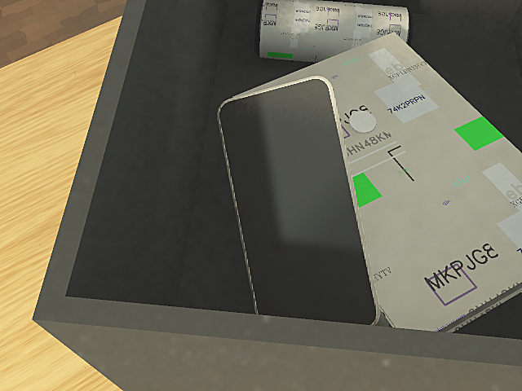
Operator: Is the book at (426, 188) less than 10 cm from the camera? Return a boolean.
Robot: false
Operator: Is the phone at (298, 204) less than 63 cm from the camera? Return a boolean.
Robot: true
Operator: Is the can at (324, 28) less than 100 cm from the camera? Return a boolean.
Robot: true
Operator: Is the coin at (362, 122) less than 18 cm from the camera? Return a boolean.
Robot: false
